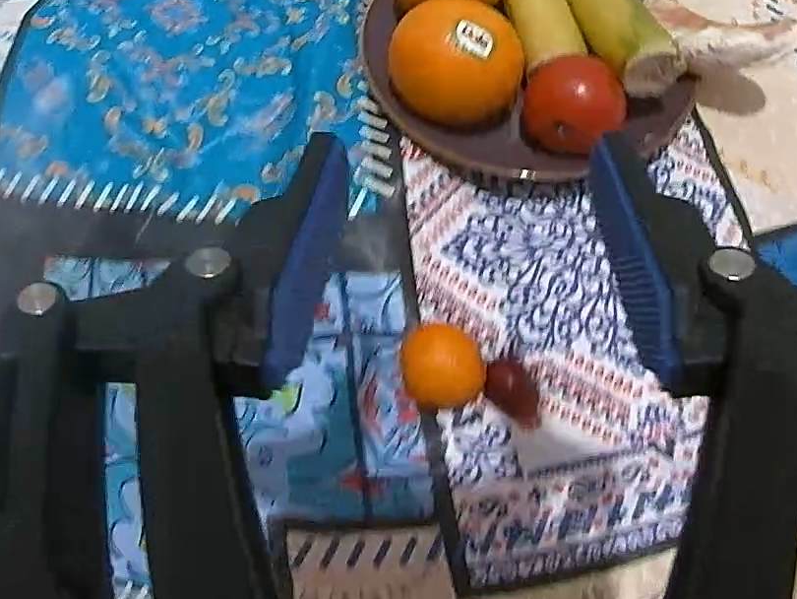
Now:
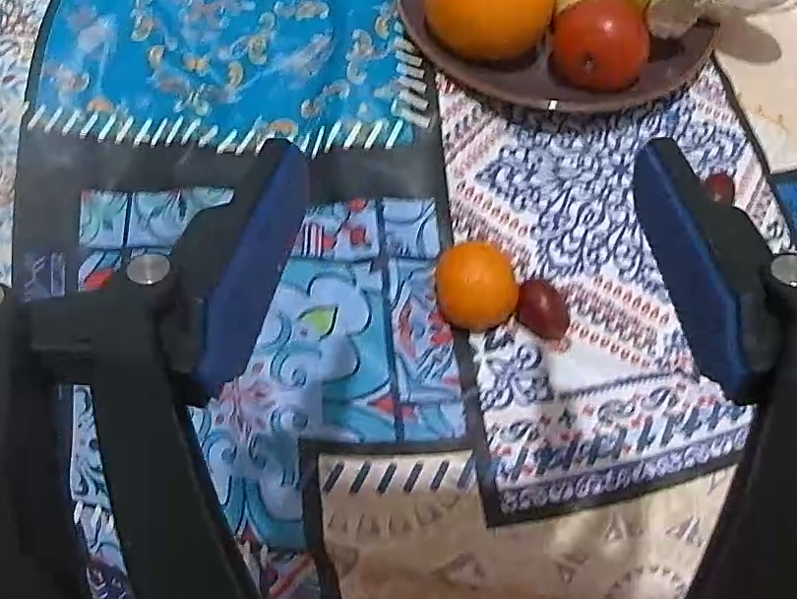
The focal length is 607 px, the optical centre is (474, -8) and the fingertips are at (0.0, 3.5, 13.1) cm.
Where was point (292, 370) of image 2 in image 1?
[258, 449]
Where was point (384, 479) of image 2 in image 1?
[353, 554]
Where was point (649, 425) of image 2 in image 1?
[621, 501]
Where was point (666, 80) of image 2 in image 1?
[644, 142]
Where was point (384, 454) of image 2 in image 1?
[353, 530]
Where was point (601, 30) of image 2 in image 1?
[575, 93]
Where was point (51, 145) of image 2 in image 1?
[11, 211]
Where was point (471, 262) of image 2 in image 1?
[434, 343]
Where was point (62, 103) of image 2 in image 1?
[21, 168]
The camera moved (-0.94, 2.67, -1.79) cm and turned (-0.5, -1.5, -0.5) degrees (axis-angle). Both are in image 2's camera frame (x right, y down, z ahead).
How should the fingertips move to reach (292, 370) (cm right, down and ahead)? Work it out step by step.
Same point in image 1: (258, 449)
Lens distortion: too large to triangulate
Estimated depth: about 19.7 cm
Right of the camera: about -7.1 cm
Down from the camera: about 14.9 cm
Offset = (right, down, depth) - fingertips = (-7.1, 14.9, 19.7) - (0.0, 3.5, 13.1) = (-7.1, 11.4, 6.6) cm
Would closing now pinch that exact spot? no
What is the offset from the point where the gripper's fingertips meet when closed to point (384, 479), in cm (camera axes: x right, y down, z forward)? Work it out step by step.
Same point in image 1: (353, 554)
Lens distortion: too large to triangulate
Estimated depth: about 16.9 cm
Right of the camera: about -3.3 cm
Down from the camera: about 18.0 cm
Offset = (right, down, depth) - fingertips = (-3.3, 18.0, 16.9) - (0.0, 3.5, 13.1) = (-3.3, 14.5, 3.8) cm
Would closing now pinch that exact spot? no
